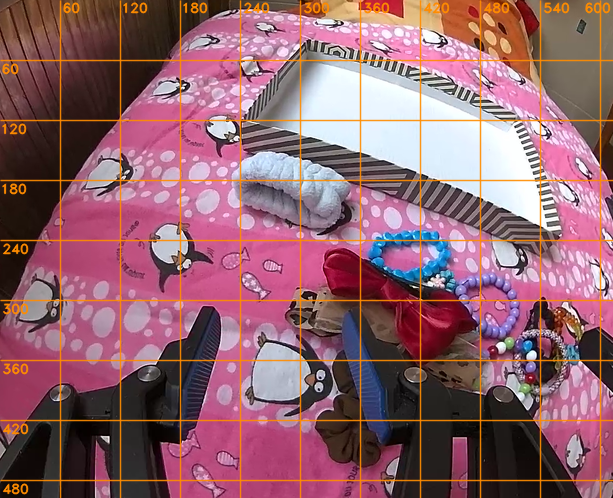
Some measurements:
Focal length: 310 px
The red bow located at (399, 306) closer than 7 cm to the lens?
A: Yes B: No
B: No
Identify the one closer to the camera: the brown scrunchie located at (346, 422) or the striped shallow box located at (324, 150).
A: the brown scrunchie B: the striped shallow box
A: the brown scrunchie
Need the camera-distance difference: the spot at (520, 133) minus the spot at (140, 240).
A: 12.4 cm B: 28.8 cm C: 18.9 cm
A: 12.4 cm
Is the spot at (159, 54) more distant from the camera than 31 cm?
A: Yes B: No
A: Yes
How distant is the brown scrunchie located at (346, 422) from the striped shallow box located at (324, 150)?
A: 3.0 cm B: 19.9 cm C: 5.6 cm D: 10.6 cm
B: 19.9 cm
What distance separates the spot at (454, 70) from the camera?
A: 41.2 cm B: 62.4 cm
A: 41.2 cm
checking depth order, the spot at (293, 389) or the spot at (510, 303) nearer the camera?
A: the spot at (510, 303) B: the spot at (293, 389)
B: the spot at (293, 389)
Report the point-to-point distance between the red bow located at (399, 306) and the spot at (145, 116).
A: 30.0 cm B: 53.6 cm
A: 30.0 cm
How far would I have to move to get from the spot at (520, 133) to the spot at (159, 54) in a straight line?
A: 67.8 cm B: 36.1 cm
A: 67.8 cm
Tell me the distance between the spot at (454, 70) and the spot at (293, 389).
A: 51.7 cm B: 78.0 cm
A: 51.7 cm
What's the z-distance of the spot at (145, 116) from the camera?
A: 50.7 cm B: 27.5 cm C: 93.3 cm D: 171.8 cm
B: 27.5 cm
